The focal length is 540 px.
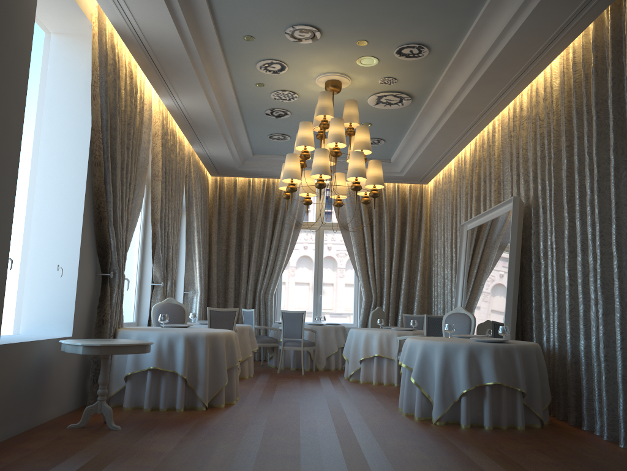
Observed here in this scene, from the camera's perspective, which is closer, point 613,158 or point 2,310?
point 2,310

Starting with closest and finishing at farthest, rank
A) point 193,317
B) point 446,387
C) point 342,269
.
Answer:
point 446,387
point 193,317
point 342,269

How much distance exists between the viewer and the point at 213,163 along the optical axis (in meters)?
11.2

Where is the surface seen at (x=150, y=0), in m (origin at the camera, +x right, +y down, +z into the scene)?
(-1.59, -2.30, 5.31)

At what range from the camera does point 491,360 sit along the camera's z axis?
5.47 metres

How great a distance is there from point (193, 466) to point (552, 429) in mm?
3664

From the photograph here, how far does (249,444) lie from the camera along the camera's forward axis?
4.45m

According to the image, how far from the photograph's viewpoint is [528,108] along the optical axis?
7376 millimetres

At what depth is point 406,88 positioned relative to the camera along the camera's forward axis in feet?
25.6

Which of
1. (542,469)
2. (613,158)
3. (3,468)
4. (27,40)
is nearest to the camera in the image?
(3,468)

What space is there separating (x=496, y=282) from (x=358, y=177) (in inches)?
93.1

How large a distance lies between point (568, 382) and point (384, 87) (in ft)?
14.9

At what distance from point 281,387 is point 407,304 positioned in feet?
16.3

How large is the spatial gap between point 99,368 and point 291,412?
2117mm

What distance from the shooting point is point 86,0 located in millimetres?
5629

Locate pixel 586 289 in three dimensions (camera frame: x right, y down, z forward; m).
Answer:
(2.84, 0.56, 5.65)

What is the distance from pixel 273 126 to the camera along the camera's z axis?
9.64 meters

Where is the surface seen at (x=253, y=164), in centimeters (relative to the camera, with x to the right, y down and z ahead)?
(-129, -151, 1161)

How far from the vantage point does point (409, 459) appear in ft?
13.7

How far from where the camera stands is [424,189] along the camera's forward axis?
40.9 feet

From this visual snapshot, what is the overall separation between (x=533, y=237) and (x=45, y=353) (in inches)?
224

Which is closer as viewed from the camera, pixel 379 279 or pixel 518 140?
pixel 518 140

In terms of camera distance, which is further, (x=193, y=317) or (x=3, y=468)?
(x=193, y=317)
